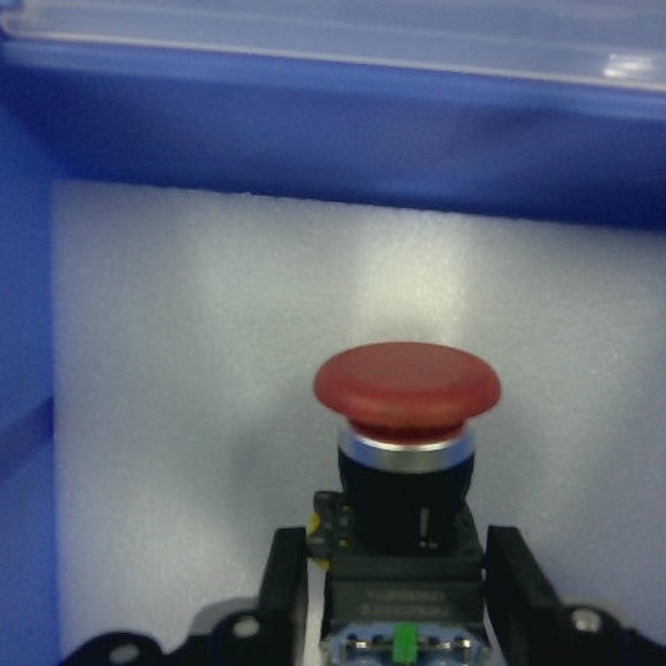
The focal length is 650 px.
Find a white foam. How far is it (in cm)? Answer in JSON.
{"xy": [204, 304], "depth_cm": 15.6}
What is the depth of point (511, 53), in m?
0.109
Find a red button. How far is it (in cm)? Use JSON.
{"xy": [403, 391], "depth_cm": 12.3}
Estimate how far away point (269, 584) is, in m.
0.125
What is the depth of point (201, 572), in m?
0.170
